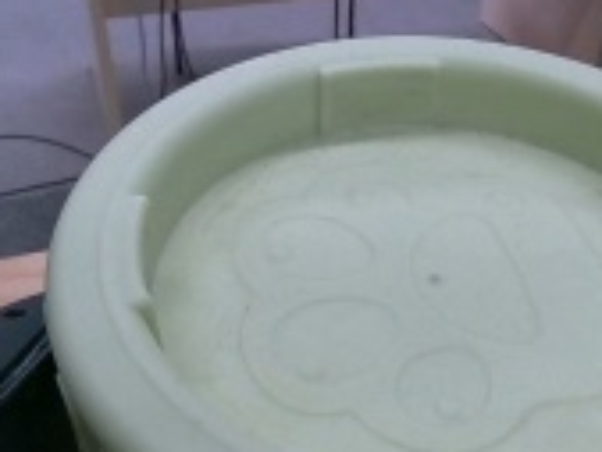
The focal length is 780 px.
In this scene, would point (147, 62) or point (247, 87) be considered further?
point (147, 62)

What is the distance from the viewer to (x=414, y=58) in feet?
0.329

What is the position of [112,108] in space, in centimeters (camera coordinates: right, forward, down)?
(-38.6, 164.4, -24.0)

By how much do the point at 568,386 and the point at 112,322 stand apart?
4.3 centimetres

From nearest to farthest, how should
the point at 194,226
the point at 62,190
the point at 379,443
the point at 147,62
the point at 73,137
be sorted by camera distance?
the point at 379,443 < the point at 194,226 < the point at 62,190 < the point at 73,137 < the point at 147,62

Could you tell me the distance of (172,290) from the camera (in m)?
0.082

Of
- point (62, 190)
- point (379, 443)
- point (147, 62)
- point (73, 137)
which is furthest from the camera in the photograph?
point (147, 62)

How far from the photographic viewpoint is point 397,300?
0.082 m

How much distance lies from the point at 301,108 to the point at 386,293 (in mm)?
29

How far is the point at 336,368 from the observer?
0.247 ft

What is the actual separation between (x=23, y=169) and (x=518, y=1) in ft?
4.538

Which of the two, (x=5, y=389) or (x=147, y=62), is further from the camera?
(x=147, y=62)

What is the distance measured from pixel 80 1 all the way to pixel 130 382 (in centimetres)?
254.8

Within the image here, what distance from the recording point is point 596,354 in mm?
76

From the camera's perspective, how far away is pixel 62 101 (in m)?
1.928

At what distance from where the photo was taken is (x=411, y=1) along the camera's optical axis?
2.444m

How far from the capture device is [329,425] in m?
0.071

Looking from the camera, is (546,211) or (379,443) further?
(546,211)

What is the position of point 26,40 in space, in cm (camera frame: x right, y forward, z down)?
(-74.9, 220.9, -50.5)

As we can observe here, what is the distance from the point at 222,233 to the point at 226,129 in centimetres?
1.3

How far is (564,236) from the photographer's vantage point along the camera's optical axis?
0.290 feet

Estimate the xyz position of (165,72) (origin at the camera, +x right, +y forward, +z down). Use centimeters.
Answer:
(-33.2, 197.2, -37.7)
